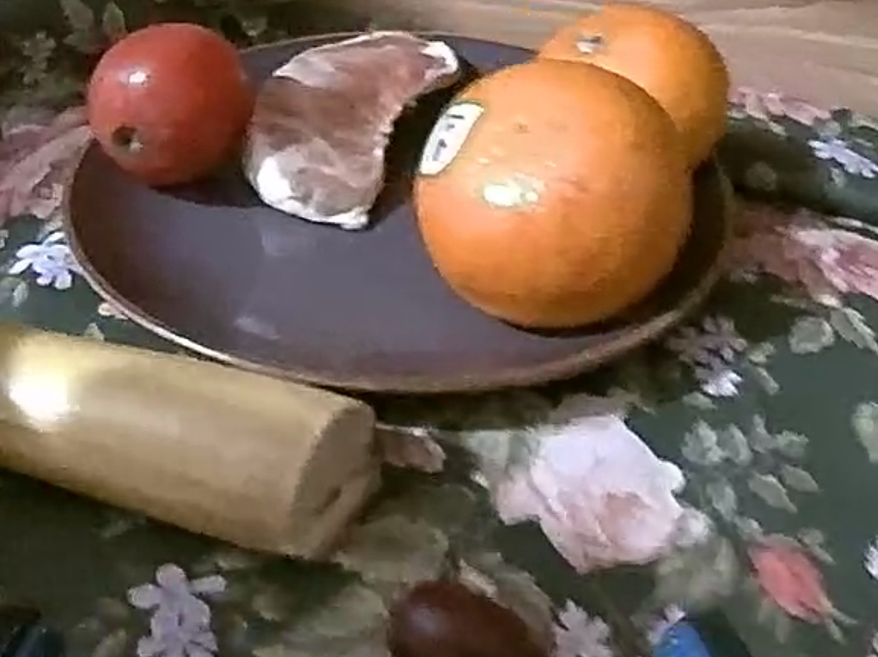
Query: Hey, how wide's the red apple?
[1] 5 cm
[2] 7 cm
Result: [1] 5 cm
Query: Can you tell how far the red apple is from the camera?
[1] 25 cm
[2] 18 cm
[3] 49 cm
[4] 35 cm
Result: [1] 25 cm
Query: What's the camera depth reading for the dark round plate?
[1] 25 cm
[2] 15 cm
Result: [1] 25 cm
